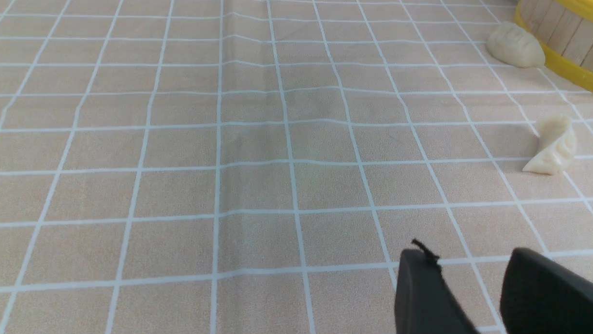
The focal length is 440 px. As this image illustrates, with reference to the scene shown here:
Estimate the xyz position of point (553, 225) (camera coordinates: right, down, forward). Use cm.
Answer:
(17.0, 3.9, 28.9)

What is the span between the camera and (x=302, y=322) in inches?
8.88

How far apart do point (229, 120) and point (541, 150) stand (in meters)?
0.24

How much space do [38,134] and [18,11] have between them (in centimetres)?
19.4

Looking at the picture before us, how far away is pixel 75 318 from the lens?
0.22m

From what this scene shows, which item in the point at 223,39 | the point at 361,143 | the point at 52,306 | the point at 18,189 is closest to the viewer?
the point at 52,306

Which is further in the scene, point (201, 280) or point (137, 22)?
point (137, 22)

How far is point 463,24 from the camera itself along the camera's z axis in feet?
1.62

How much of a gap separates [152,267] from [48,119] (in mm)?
155

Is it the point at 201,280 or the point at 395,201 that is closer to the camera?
the point at 201,280

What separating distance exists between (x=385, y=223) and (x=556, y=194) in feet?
0.44

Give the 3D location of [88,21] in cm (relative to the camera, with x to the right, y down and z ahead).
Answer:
(-19.8, -13.9, 42.1)

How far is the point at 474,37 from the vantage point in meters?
0.47

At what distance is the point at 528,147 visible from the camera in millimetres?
346

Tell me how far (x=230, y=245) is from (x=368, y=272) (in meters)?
0.08

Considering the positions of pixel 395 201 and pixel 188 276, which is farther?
pixel 395 201

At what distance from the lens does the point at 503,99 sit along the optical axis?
1.283ft

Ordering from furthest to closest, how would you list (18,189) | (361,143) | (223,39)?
(223,39) → (361,143) → (18,189)

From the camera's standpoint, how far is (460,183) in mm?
309

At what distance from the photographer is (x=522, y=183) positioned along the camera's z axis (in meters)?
0.32

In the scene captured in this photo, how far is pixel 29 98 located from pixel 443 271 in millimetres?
318

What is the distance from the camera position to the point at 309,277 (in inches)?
9.64

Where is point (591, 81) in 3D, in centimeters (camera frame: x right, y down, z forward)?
(27.0, -7.9, 40.0)
